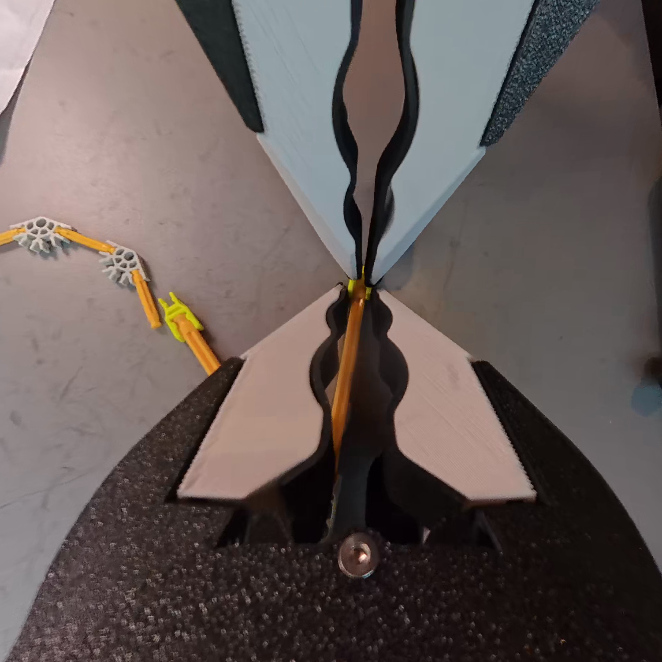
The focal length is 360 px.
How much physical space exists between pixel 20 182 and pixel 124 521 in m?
0.171

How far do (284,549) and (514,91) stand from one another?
10.7cm

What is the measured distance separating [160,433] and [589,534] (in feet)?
0.271

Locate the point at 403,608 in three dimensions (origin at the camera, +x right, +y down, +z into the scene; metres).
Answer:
(0.010, 0.037, 0.046)

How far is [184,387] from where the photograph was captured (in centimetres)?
14.6

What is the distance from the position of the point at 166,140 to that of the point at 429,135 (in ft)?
0.443

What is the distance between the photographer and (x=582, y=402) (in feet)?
0.468

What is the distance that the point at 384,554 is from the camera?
52 millimetres

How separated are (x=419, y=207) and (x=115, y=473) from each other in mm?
102

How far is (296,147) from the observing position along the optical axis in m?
0.097

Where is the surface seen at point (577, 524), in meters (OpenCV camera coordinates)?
(0.042, 0.033, 0.056)

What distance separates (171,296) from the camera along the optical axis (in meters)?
0.150

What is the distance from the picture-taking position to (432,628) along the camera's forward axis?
44 mm

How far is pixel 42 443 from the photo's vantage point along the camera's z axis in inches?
5.57

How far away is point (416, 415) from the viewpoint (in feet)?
0.258

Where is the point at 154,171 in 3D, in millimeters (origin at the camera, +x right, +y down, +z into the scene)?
(-78, -72, 169)

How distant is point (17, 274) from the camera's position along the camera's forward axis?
157 mm
